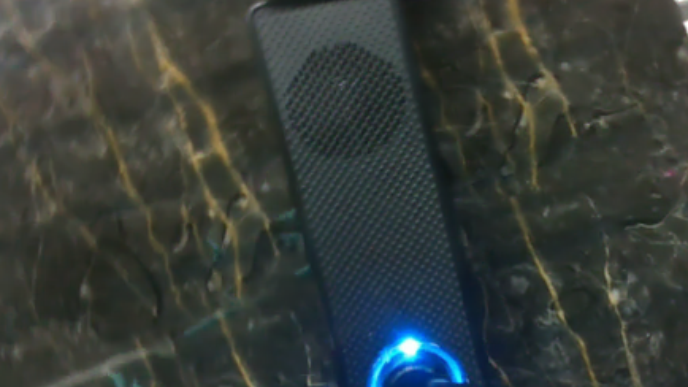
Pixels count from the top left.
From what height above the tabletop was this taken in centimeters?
The lens's height over the tabletop is 32.1 centimeters.
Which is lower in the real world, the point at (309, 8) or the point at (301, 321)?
The one that's lower is the point at (301, 321).
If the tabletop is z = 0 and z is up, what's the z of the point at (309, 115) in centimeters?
Relative to the tabletop, the height of the point at (309, 115) is 5.8 centimeters.
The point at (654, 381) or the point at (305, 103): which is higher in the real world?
The one that's higher is the point at (305, 103).
